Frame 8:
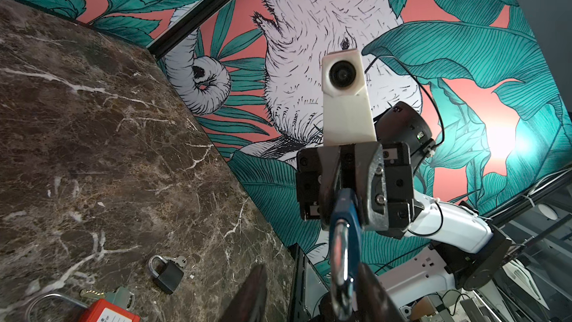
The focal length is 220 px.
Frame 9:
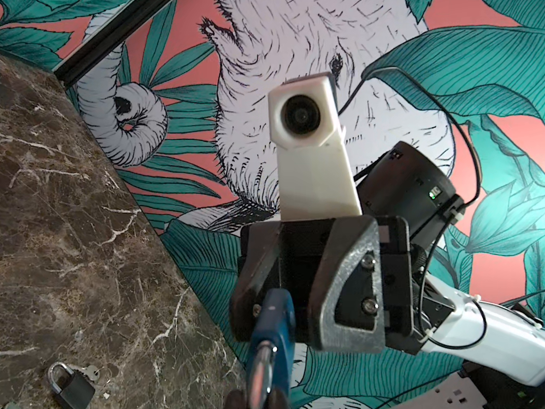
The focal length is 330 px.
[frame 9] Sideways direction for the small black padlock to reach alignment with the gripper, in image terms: right.
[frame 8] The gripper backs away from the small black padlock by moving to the right.
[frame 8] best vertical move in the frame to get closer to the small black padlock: down
